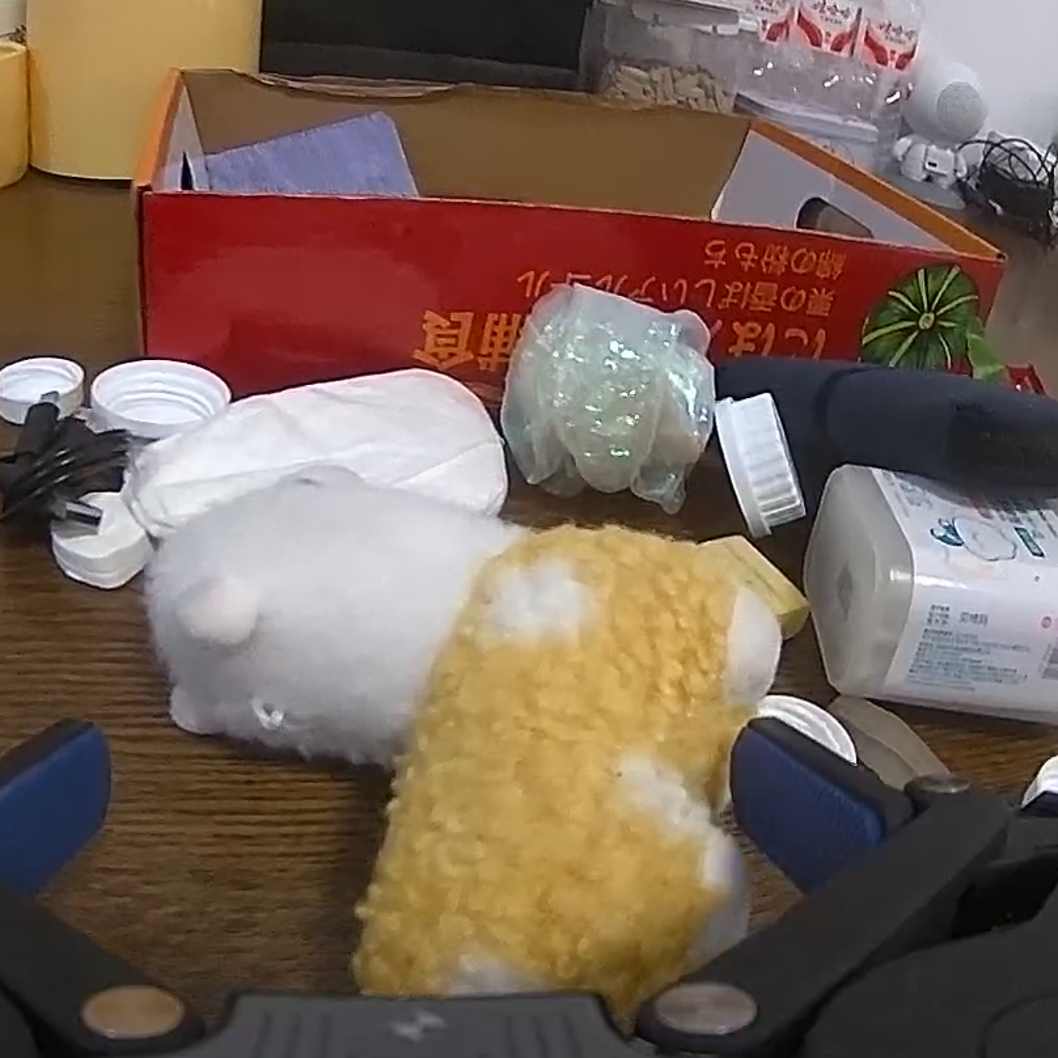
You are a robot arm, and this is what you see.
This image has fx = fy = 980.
Toward the yellow-and-white plush toy, the iridescent wrapped ball must move in the image in this vertical direction: down.
Vertical direction of the yellow-and-white plush toy from the open red cardboard box at column 342, row 278 in the frame: down
Since the open red cardboard box at column 342, row 278 won't move, the dark oblong case at column 953, row 424 must go to the left in the image to meet it.
Horizontal move in the image needed to bring the yellow-and-white plush toy to the dark oblong case at column 953, row 424: right.
Left/right direction to push the iridescent wrapped ball to the dark oblong case at column 953, row 424: right.
Judged by distance to the camera, the dark oblong case at column 953, row 424 versus the yellow-and-white plush toy is farther.
the depth move for the yellow-and-white plush toy to reach the iridescent wrapped ball, relative to the camera, is farther
toward the yellow-and-white plush toy, the camera-relative depth direction for the open red cardboard box at column 342, row 278: closer
